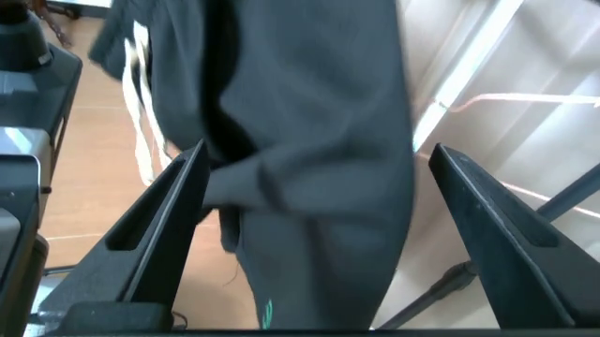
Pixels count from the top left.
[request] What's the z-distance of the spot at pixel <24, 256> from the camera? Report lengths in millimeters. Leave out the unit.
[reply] 356
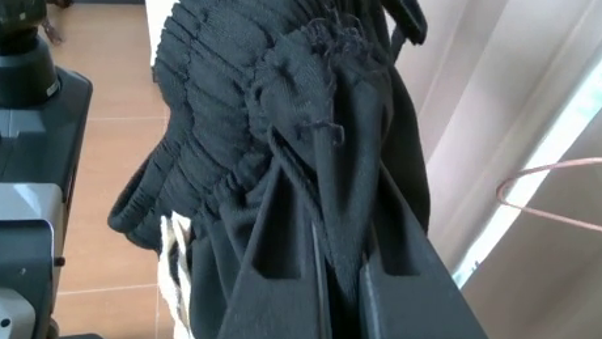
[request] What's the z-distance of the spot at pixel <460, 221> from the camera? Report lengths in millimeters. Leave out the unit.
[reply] 1140
